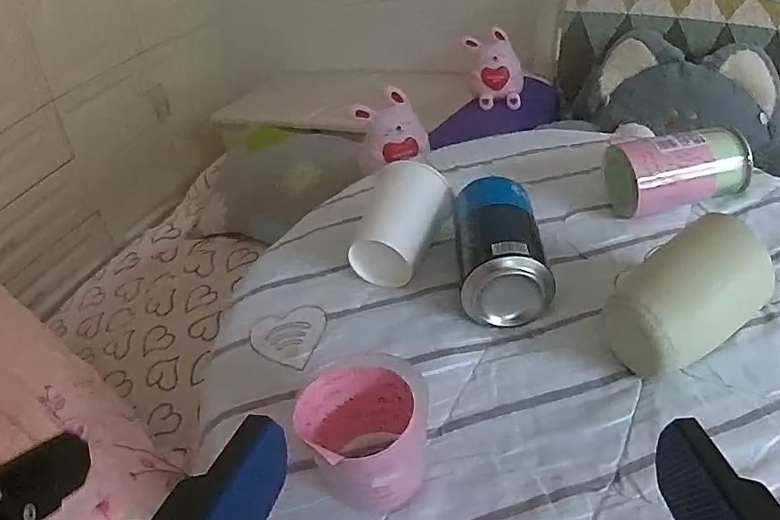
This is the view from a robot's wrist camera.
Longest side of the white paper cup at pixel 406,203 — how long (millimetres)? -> roughly 107 millimeters
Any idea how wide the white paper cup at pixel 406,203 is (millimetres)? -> roughly 53 millimeters
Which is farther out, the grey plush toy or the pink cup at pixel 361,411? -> the grey plush toy
